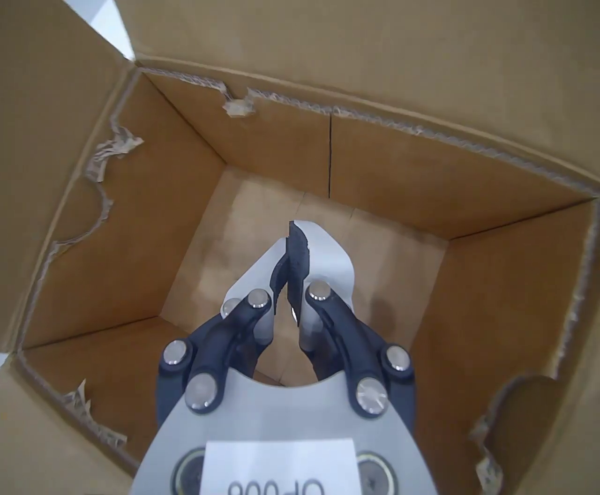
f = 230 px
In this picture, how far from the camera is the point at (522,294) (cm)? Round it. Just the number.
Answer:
12
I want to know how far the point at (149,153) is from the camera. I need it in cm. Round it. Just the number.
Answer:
19
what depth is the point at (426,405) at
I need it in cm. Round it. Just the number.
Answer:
17
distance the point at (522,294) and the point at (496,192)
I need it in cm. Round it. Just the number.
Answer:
6
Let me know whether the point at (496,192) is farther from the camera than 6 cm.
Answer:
Yes.
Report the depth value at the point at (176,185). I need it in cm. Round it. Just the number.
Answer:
24
